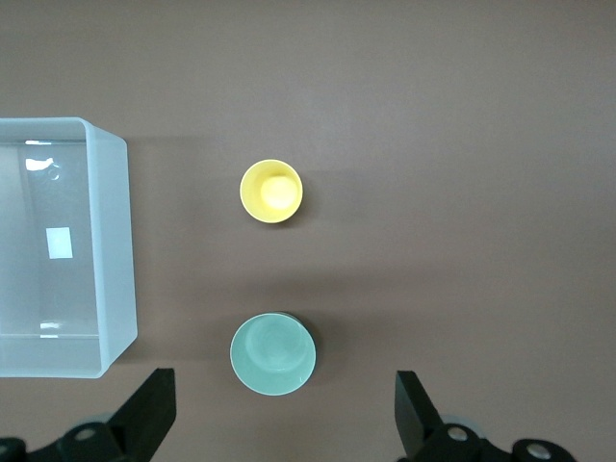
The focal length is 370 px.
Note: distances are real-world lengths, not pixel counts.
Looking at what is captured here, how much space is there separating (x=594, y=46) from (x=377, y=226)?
0.379m

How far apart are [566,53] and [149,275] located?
2.201ft

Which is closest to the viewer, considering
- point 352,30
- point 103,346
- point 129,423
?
point 129,423

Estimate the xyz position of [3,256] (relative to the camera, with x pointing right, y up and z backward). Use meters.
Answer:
(-0.468, -0.032, -0.563)

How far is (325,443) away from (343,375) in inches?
4.57

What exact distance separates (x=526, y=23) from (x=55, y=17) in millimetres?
654

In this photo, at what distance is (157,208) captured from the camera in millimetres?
548

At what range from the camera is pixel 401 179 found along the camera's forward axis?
1.746 feet

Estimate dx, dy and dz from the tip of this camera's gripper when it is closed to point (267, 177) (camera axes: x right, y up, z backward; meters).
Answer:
(-0.052, 0.143, -0.362)

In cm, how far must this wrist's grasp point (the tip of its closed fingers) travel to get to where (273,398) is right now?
45.9

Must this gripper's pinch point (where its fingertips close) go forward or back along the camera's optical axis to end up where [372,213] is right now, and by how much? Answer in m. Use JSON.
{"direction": "forward", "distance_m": 0.375}

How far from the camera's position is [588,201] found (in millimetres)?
527

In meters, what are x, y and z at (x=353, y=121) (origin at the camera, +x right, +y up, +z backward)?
(0.060, 0.160, -0.525)

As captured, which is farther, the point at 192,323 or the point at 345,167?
the point at 192,323

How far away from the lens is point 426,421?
0.114 meters

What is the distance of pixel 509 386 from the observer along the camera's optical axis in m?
0.563

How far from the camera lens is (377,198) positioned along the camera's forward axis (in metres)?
0.537

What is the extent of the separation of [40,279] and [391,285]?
1.748 feet

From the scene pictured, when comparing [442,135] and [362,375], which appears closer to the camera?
[442,135]

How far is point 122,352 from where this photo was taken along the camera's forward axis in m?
0.522

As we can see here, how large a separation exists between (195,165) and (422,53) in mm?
354

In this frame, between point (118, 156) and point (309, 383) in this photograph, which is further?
point (309, 383)

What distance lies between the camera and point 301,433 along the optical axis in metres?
0.583

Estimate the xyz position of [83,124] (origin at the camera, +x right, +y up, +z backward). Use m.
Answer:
(-0.277, 0.135, -0.450)

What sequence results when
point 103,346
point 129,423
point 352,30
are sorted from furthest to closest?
1. point 352,30
2. point 103,346
3. point 129,423

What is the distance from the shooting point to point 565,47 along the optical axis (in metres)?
0.505

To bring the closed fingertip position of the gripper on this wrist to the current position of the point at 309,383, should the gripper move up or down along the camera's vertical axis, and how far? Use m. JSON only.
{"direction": "down", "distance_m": 0.166}
